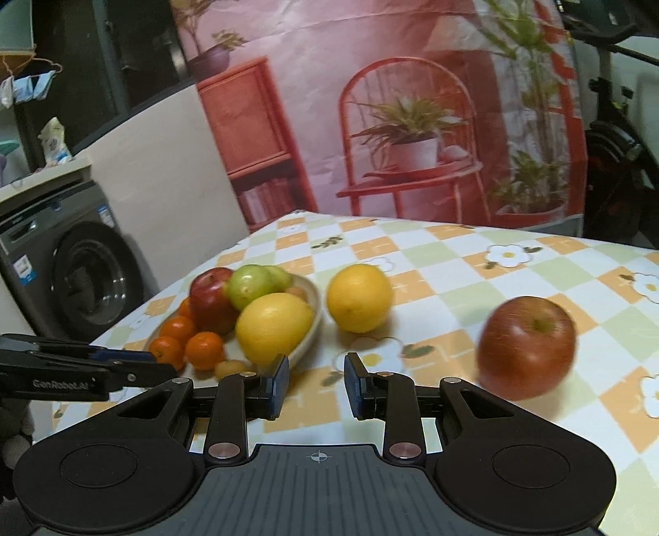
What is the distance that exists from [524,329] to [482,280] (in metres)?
0.148

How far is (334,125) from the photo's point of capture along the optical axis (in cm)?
74.0

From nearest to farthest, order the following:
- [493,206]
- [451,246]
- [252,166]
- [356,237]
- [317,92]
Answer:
[451,246], [356,237], [317,92], [252,166], [493,206]

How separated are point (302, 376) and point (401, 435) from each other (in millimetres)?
178

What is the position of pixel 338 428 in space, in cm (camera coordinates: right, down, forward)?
(1.5, 9.1, 18.6)

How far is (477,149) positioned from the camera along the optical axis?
76.3cm

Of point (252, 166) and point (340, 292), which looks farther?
point (252, 166)

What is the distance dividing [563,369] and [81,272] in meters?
1.414

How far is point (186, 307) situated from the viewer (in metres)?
0.321

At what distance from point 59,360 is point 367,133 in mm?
828

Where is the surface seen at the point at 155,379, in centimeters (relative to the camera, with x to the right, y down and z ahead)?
(-11.5, 6.5, 19.3)

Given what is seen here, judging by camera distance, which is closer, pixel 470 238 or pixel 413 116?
pixel 470 238

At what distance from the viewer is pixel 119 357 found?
209 millimetres

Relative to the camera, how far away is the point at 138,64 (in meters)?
0.949

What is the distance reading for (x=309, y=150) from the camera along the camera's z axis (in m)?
0.772

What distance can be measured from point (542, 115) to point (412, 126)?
491mm

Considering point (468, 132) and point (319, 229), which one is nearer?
point (319, 229)

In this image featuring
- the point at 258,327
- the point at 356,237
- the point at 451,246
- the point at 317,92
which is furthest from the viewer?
the point at 317,92

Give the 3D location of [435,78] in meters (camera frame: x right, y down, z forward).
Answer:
(0.334, -0.580, 0.662)

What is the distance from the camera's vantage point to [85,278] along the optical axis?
1.024 meters

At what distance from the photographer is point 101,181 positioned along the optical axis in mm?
1044

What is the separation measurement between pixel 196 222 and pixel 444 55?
1.075 metres

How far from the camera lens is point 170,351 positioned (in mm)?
262
